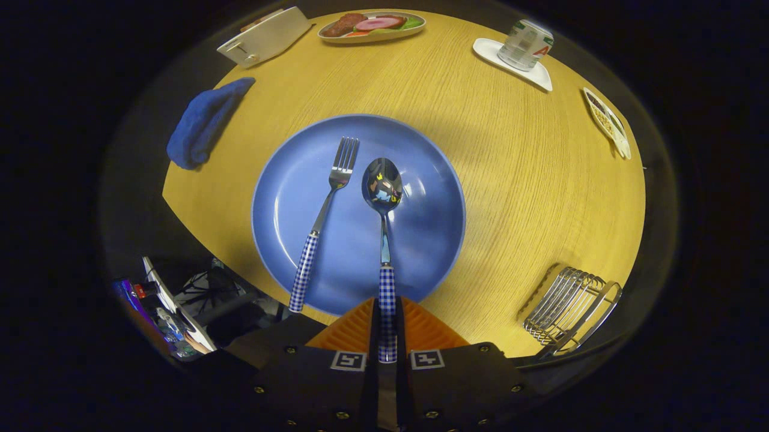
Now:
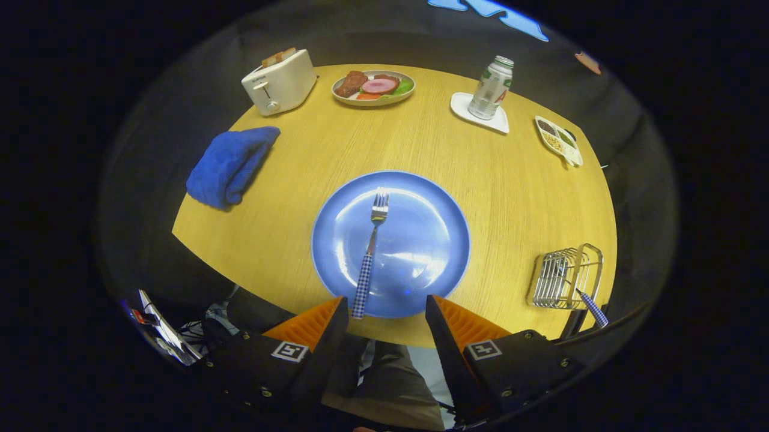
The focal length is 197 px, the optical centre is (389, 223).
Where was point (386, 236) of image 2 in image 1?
[346, 207]
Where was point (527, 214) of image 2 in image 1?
[557, 203]
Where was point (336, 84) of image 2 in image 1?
[326, 27]
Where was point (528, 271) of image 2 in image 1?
[535, 282]
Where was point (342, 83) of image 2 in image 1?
[333, 25]
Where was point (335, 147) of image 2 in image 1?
[307, 88]
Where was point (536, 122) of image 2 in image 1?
[584, 93]
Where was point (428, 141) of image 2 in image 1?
[434, 79]
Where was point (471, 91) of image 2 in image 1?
[501, 40]
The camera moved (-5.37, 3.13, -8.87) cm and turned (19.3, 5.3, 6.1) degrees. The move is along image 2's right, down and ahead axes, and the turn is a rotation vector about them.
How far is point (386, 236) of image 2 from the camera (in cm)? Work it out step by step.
Same point in image 1: (346, 207)
Lens distortion: small
With the camera's turn undone = (346, 207) rotated by (-19.3, -5.3, -6.1) degrees = (327, 281)
Disparity in x = 327 - 386 = -59 px
Pixels from centre = 327 - 389 = -62 px
Depth = (focal length * move right - pixels from centre * move ahead) / disparity = (197 * (-5.37) - (-62) * (-8.87)) / (-59) = (-1057.89 - 549.94) / (-59) = -1607.83 / (-59) = 27.3 cm
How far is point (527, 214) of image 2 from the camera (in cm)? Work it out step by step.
Same point in image 1: (557, 203)
Lens distortion: too large to triangulate
Depth by eye: about 27.9 cm
